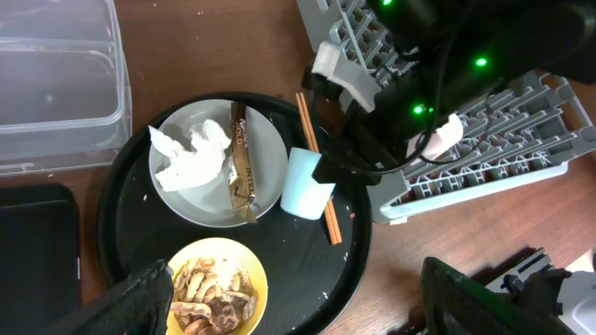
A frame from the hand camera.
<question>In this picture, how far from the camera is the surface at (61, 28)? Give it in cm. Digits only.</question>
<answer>39.5</answer>
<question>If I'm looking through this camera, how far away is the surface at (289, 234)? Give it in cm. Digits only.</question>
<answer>43.1</answer>
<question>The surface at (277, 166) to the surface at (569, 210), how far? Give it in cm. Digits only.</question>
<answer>65.1</answer>
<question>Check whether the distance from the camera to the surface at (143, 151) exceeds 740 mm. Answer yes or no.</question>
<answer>no</answer>
